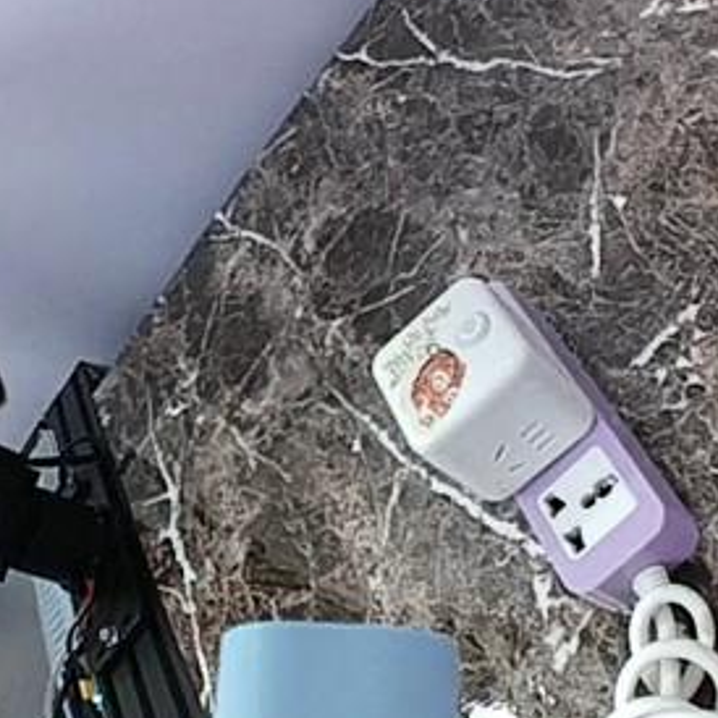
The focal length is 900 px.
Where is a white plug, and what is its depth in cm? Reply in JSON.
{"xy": [483, 399], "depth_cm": 30.9}
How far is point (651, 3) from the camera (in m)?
0.436
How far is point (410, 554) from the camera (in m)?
0.430
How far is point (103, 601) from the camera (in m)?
0.609
